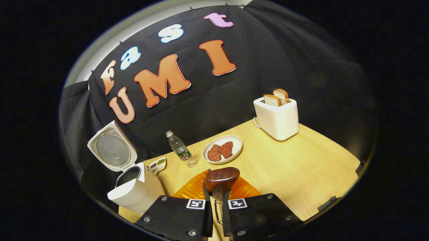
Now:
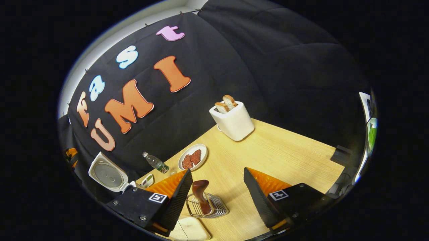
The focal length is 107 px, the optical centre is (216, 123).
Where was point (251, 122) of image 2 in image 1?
[297, 124]
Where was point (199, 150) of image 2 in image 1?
[231, 142]
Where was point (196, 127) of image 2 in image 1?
[230, 117]
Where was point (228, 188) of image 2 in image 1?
[263, 190]
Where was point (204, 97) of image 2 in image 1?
[246, 89]
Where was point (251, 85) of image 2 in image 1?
[293, 88]
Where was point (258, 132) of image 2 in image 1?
[301, 135]
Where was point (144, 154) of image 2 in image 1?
[168, 133]
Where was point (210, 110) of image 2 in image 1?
[255, 101]
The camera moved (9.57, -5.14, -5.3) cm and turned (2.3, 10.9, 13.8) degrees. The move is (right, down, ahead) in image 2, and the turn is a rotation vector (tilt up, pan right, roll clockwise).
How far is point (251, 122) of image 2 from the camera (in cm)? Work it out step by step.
Same point in image 1: (297, 124)
Lens distortion: too large to triangulate
Depth by eye ~ 44.5 cm
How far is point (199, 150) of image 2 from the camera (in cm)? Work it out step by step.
Same point in image 1: (231, 142)
Lens distortion: too large to triangulate
Depth by eye ~ 56.4 cm
